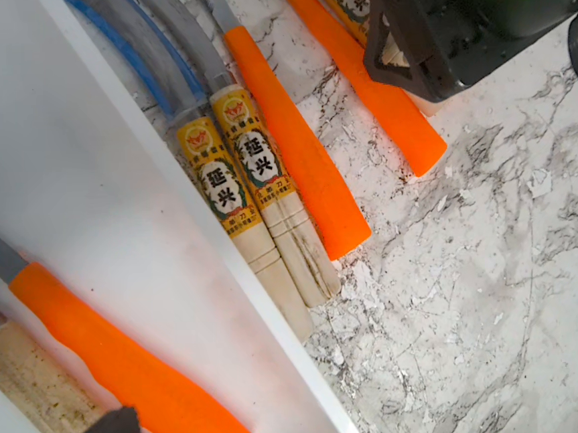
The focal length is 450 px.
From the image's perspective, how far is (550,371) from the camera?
318mm

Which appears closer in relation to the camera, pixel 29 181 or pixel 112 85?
pixel 112 85

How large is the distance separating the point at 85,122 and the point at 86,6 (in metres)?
0.062

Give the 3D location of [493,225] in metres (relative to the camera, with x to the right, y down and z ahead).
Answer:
(0.151, 0.006, 0.315)

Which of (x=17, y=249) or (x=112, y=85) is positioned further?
(x=17, y=249)

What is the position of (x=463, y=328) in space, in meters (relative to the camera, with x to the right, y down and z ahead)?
(0.122, 0.071, 0.304)

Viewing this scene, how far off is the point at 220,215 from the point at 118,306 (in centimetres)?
7.0

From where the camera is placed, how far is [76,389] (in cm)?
23.7

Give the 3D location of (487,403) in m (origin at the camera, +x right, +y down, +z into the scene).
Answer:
(0.138, 0.119, 0.305)

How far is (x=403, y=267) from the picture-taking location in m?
0.297

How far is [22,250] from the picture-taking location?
0.251 meters

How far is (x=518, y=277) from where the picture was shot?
0.317 m

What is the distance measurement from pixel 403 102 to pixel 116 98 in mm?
173

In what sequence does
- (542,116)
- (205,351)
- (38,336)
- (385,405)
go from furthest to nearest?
(542,116)
(385,405)
(205,351)
(38,336)

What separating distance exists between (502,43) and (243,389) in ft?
0.720

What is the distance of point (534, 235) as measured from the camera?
0.323 metres

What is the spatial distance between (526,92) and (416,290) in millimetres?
175

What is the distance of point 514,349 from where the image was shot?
12.29 inches

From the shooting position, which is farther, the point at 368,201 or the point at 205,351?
the point at 368,201

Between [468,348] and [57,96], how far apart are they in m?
0.291

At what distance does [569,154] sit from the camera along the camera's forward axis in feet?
1.102

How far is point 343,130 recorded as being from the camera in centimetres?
29.4

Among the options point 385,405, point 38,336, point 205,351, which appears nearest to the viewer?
point 38,336
